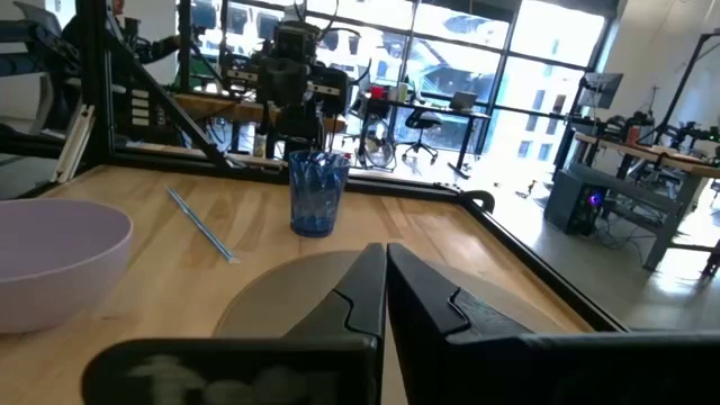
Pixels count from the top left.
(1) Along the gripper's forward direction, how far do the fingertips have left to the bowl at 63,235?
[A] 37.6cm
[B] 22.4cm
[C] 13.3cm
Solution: B
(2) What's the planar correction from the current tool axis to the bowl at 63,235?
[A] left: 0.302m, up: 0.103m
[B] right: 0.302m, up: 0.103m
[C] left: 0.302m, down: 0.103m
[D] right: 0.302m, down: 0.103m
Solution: C
